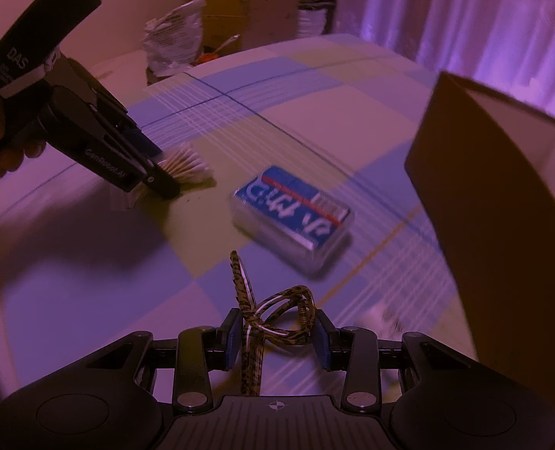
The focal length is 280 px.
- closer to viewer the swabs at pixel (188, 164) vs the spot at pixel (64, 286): the spot at pixel (64, 286)
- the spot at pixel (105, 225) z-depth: 9.0 inches
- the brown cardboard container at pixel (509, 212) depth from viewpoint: 5.8 inches
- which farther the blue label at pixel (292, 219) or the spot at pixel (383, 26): the spot at pixel (383, 26)
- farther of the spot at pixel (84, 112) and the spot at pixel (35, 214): the spot at pixel (35, 214)
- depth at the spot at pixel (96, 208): 9.4 inches
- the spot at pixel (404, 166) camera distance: 11.5 inches
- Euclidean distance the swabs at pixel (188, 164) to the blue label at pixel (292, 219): 4.4 inches
